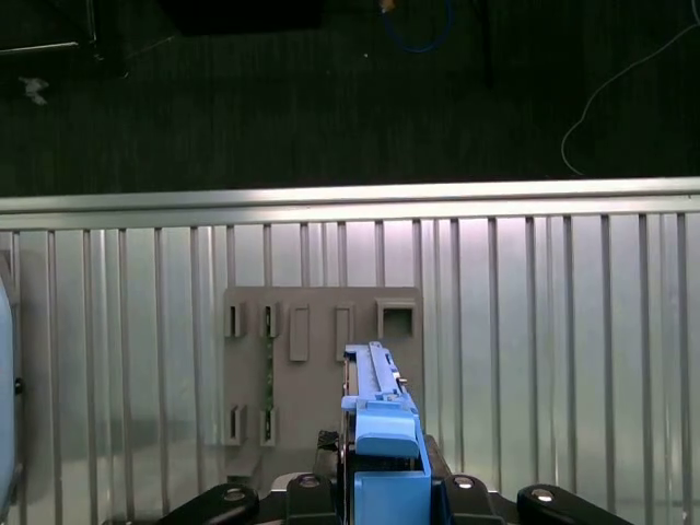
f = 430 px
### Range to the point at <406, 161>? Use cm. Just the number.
127.7

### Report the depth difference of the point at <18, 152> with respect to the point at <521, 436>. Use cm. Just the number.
84.3

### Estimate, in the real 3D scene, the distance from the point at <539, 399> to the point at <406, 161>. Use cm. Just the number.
93.9

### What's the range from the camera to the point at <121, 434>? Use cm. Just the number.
46.6

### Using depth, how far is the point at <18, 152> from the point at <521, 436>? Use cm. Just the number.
155.3

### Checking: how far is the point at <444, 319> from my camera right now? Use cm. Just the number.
45.8

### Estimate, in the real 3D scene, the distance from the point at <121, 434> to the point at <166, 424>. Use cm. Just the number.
5.1

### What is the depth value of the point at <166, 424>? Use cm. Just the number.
46.5

